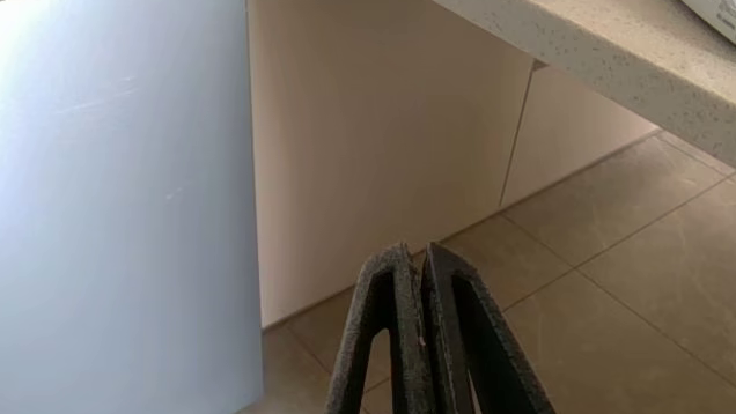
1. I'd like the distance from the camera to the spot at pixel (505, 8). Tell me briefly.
The camera is separated from the spot at pixel (505, 8) by 626 mm.
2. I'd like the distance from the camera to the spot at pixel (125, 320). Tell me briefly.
The camera is separated from the spot at pixel (125, 320) by 972 mm.
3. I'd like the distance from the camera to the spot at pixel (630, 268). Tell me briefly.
The camera is separated from the spot at pixel (630, 268) by 1726 mm.
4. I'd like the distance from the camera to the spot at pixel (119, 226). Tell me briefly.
The camera is separated from the spot at pixel (119, 226) by 887 mm.
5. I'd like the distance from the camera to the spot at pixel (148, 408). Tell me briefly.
The camera is separated from the spot at pixel (148, 408) by 1095 mm.
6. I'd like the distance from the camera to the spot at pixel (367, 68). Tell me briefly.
The camera is separated from the spot at pixel (367, 68) by 1157 mm.
